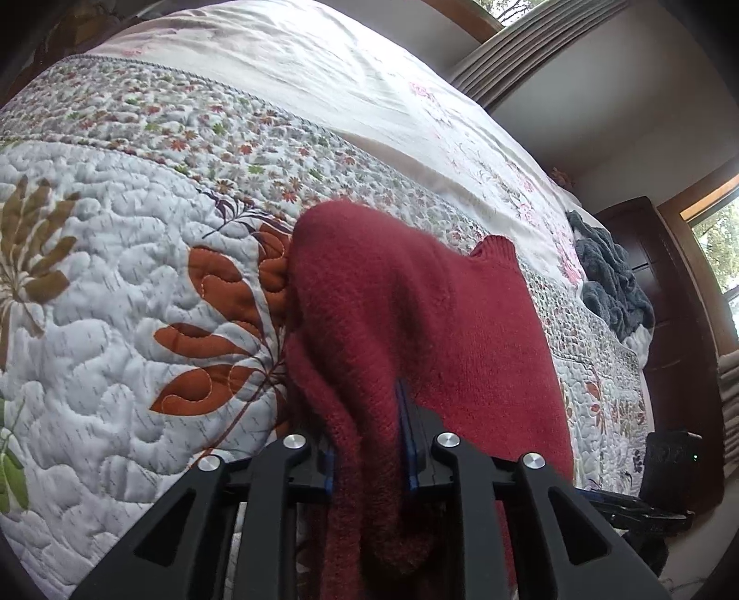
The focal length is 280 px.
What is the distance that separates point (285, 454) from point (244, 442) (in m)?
0.06

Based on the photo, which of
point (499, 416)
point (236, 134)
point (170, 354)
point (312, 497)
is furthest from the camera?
point (236, 134)

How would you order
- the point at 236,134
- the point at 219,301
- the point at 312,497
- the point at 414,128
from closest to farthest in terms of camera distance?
the point at 312,497 → the point at 219,301 → the point at 236,134 → the point at 414,128

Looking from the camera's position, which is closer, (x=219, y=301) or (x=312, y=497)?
(x=312, y=497)

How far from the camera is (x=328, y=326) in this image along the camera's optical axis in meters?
0.11

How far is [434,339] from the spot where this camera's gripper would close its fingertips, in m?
0.04

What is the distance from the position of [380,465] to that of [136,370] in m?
0.11

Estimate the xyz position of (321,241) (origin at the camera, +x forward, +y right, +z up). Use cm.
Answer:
(12.6, -2.2, 3.3)

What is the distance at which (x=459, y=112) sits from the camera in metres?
0.68

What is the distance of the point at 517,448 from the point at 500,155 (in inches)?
33.22

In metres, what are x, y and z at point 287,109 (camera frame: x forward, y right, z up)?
(0.245, -0.090, 0.226)

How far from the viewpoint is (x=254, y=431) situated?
0.389 feet

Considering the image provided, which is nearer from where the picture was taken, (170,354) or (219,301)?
(170,354)

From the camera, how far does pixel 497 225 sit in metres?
0.44

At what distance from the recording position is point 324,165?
240 millimetres

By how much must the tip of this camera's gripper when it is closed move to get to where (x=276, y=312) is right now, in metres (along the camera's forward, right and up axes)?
(0.022, -0.051, 0.036)

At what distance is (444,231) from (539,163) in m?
1.83

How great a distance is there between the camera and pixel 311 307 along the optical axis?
11.2 centimetres

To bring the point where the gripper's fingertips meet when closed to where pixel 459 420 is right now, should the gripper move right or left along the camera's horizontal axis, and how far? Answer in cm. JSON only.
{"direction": "right", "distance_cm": 4.8}

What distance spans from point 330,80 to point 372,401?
48.2cm

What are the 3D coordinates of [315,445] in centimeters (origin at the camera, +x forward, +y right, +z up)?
(8.3, -1.7, -4.2)

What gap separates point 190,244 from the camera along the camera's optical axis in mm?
129

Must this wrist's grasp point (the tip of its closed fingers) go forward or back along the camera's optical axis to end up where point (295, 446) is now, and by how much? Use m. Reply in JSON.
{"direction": "back", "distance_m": 0.054}

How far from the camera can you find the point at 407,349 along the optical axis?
128 mm

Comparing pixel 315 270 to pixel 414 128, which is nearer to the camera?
pixel 315 270

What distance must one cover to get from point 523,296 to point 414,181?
0.20m

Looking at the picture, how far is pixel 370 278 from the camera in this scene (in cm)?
12.4
